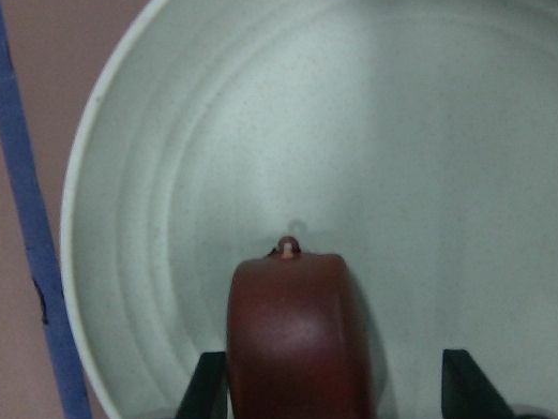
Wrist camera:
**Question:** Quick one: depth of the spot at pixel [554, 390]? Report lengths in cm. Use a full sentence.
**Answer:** The estimated depth of the spot at pixel [554, 390] from the camera is 15.4 centimetres.

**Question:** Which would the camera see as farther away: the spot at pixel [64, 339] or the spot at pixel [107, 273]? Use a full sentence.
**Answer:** Between the spot at pixel [64, 339] and the spot at pixel [107, 273], the greater distance from the camera belongs to the spot at pixel [64, 339].

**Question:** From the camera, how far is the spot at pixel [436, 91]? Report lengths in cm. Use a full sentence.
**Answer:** The z-distance from the camera to the spot at pixel [436, 91] is 14.1 centimetres.

